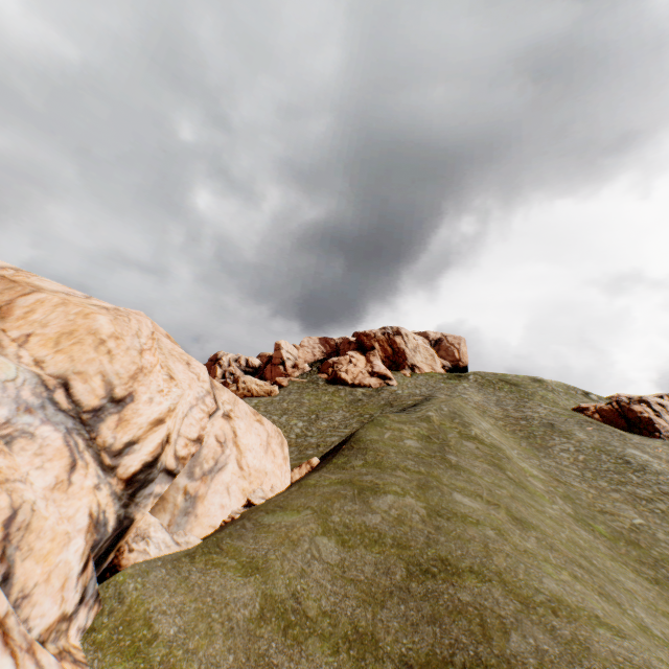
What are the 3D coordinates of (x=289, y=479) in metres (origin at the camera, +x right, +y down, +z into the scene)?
(-2.78, 8.87, 20.48)

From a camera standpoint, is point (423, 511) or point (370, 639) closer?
point (370, 639)

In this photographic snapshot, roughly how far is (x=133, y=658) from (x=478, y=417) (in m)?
34.1

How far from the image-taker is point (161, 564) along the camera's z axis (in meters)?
9.19

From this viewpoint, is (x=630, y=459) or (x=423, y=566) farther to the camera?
(x=630, y=459)

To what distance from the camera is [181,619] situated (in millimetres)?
7902

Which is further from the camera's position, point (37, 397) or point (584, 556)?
point (584, 556)

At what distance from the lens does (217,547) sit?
10.6 m

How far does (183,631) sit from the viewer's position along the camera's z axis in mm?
7625

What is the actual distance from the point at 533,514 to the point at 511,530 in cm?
388

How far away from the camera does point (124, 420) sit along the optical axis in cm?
920

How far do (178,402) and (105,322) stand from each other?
341cm

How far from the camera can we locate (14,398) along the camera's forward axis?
7.05 m

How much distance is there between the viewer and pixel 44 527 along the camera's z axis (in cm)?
629

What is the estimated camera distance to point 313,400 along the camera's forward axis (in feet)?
167

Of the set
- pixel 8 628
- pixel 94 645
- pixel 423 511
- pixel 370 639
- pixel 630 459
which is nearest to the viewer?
pixel 8 628

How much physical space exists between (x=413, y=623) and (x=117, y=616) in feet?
23.0

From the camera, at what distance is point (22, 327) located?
838cm

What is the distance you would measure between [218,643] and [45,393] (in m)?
6.94

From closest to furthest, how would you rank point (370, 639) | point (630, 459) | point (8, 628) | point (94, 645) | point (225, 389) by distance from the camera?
point (8, 628)
point (94, 645)
point (370, 639)
point (225, 389)
point (630, 459)

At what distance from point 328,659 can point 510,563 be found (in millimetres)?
6343

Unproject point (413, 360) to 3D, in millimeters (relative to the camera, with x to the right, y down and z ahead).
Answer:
(16265, 5278, 68938)

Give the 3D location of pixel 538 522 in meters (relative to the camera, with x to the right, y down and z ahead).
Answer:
(9.34, 8.58, 15.29)
